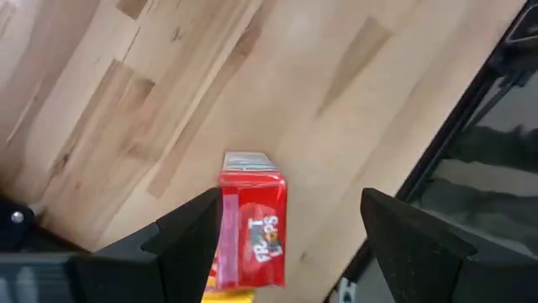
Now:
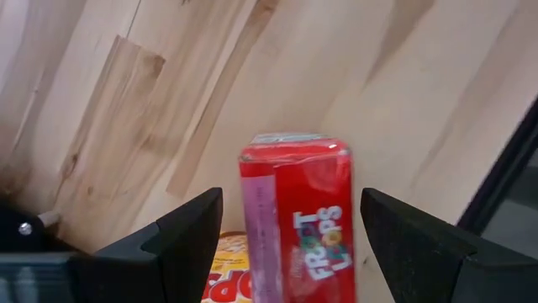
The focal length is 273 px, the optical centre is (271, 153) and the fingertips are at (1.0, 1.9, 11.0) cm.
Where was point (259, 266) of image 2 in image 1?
[224, 252]
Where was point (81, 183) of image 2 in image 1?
[70, 179]
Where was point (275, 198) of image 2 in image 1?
[237, 209]
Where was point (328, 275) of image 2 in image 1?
[267, 259]
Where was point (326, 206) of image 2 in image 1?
[269, 216]
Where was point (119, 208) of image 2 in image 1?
[103, 203]
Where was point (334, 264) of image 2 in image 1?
[272, 252]
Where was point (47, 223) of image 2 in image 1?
[36, 213]
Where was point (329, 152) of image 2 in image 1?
[274, 181]
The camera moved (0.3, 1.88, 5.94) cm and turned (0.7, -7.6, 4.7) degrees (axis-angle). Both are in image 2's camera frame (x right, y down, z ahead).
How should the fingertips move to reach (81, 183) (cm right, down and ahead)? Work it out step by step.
In image 1: (70, 179)
Lens distortion: small
With the camera's turn undone = (70, 179) rotated by (-0.7, 7.6, -4.7) degrees = (123, 194)
Parallax in x = 123 - 81 = 42 px
Pixels from centre = 123 - 271 = -148 px
Depth = (focal length * move right - pixels from centre * move ahead) / parallax = (273 * 0.3 - (-148) * 5.94) / 42 = (81.9 - (-879.12)) / 42 = 961.02 / 42 = 22.9 cm
Right of the camera: about -16.1 cm
Down from the camera: about 2.5 cm
Offset = (right, down, depth) - fingertips = (-16.1, 2.5, 22.9) - (1.0, 1.9, 11.0) = (-17.1, 0.6, 11.9) cm
Between the fingers? no
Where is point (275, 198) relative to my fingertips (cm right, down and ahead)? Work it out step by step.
In image 1: (237, 209)
Lens distortion: small
With the camera's turn undone = (237, 209) rotated by (-0.7, 7.6, -4.7) degrees = (278, 213)
Parallax in y = 213 - 198 = 15 px
Pixels from centre = 213 - 153 = 60 px
Depth = (focal length * move down - pixels from centre * move ahead) / parallax = (273 * 1.88 - 60 * 5.94) / 15 = (513.24 - 356.4) / 15 = 156.84 / 15 = 10.5 cm
Right of the camera = (x - centre x) * depth / focal length = (275 - 271) * 10.5 / 273 = 0.2 cm
Down from the camera = (y - centre y) * depth / focal length = (198 - 153) * 10.5 / 273 = 1.7 cm
Offset = (right, down, depth) - fingertips = (0.2, 1.7, 10.5) - (1.0, 1.9, 11.0) = (-0.8, -0.2, -0.5) cm
Between the fingers? yes
